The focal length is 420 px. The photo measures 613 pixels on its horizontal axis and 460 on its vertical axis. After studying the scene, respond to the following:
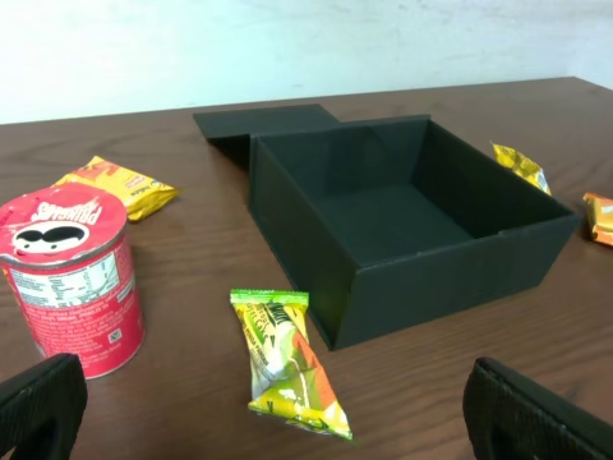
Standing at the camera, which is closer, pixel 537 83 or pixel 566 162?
pixel 566 162

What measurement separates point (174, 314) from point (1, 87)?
1.387ft

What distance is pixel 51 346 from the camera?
0.752 feet

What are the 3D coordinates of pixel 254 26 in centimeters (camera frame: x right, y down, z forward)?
(-7.5, -29.3, 59.0)

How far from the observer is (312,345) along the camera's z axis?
0.971 feet

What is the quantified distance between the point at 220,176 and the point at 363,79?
38.5 centimetres

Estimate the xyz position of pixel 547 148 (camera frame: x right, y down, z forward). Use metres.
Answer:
(0.343, -0.116, 0.620)

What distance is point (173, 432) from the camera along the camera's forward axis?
0.234 m

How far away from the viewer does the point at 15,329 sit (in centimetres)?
27.1

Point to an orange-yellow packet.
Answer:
(116,187)

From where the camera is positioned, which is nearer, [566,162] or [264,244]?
[264,244]

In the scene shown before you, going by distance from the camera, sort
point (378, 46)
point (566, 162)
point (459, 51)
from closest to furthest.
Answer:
point (566, 162)
point (378, 46)
point (459, 51)

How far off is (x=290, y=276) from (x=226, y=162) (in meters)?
0.201

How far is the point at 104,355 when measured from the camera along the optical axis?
9.63 inches

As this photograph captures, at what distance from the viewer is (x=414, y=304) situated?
30.2 centimetres

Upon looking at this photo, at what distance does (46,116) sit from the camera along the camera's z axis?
0.534 m

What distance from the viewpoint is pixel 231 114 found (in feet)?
1.946

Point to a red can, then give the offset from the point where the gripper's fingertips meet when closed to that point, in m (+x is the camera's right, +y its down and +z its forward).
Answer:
(65, 281), offset (-0.114, -0.007, 0.107)

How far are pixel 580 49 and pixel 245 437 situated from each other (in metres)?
1.046

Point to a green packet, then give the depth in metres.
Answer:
(287, 363), 0.242 metres
